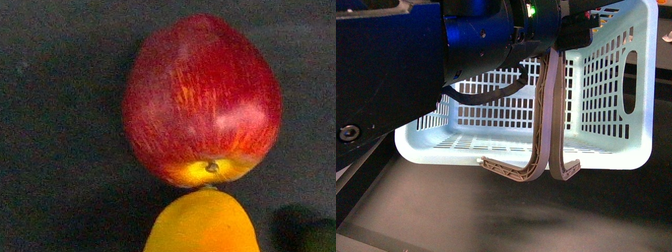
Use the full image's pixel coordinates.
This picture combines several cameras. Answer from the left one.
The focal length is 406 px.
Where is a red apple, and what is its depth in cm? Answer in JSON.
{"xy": [201, 101], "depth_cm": 16.9}
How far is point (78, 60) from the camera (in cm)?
24.0
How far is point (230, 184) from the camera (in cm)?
22.6
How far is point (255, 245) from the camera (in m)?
0.187
